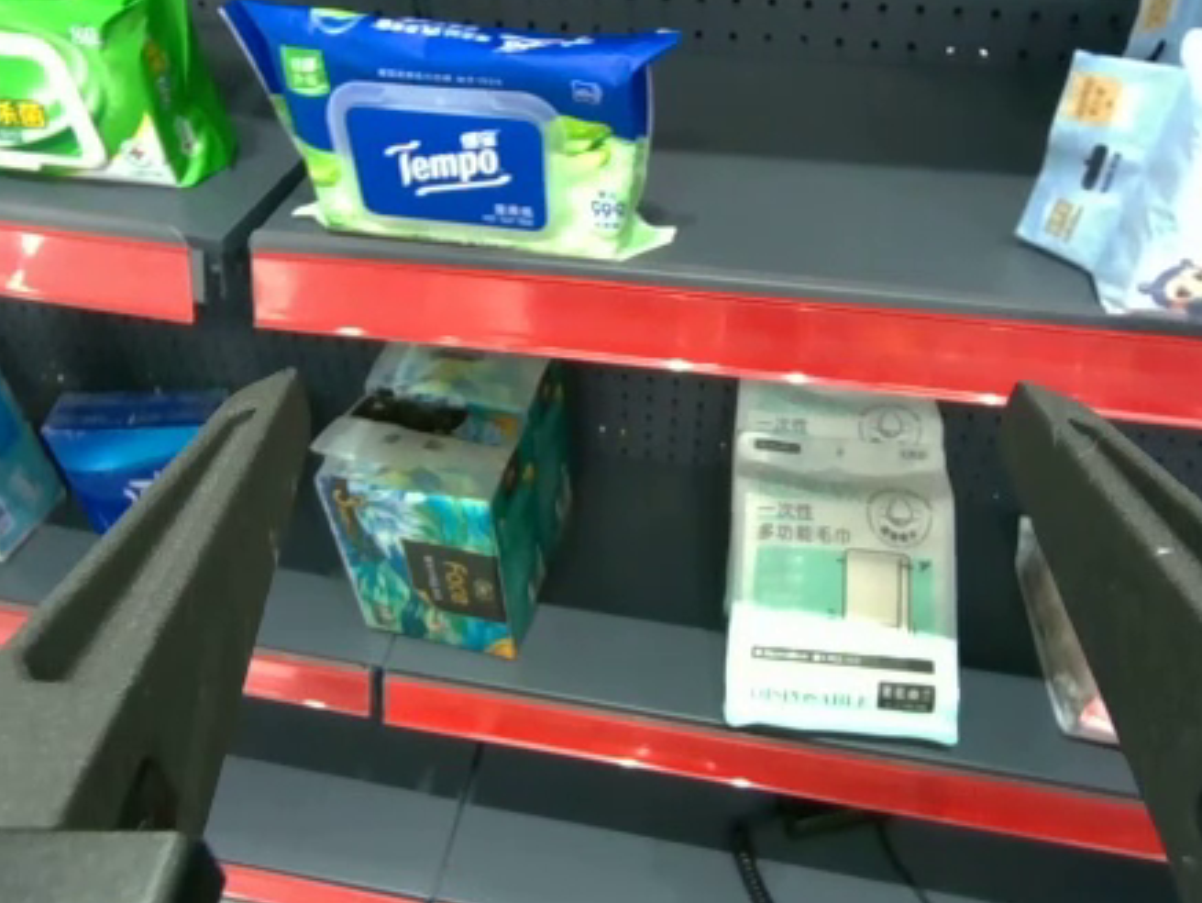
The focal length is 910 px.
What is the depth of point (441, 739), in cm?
104.0
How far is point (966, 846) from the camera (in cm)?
98.1
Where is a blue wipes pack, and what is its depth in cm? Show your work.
Location: (468, 128)
Opposite edges: (439, 237), (455, 26)
Size in pixels = sqrt((455 - 439)^2 + (237 - 26)^2) = 212 px
Actual size: about 9.6 cm
Depth = focal length * actual size / size in pixels = 910 * 9.6 / 212 = 41.2 cm
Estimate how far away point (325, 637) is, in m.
0.733
